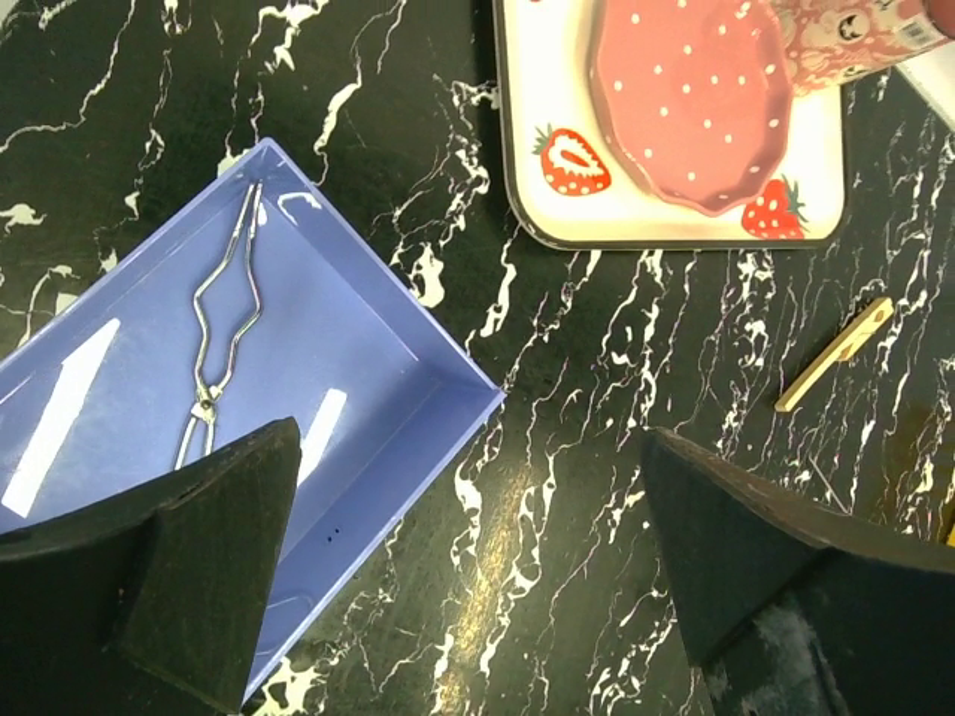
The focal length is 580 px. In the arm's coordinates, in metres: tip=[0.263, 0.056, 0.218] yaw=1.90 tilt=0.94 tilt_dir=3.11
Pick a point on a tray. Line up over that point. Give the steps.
Tray: at (343, 354)
Going straight down, the gripper lands at: (316, 390)
Error right in the image ≈ 0.015 m
Error up in the image ≈ 0.021 m
Image right, in the arm's axes = (cos(yaw), sin(yaw)) = (cos(1.90), sin(1.90)) = (-0.323, 0.946)
Image up, in the arm's axes = (-sin(yaw), cos(yaw)) = (-0.946, -0.323)
Move = error right × image right + error up × image up = 0.015 × (-0.323, 0.946) + 0.021 × (-0.946, -0.323) = (-0.025, 0.007) m
New position = tip + move = (0.263, 0.056) + (-0.025, 0.007) = (0.238, 0.063) m
Length of the move = √((-0.025)² + 0.007²) = 0.026 m
Lined up already (within 0.02 m)? 0.026 ≥ 0.02, so no
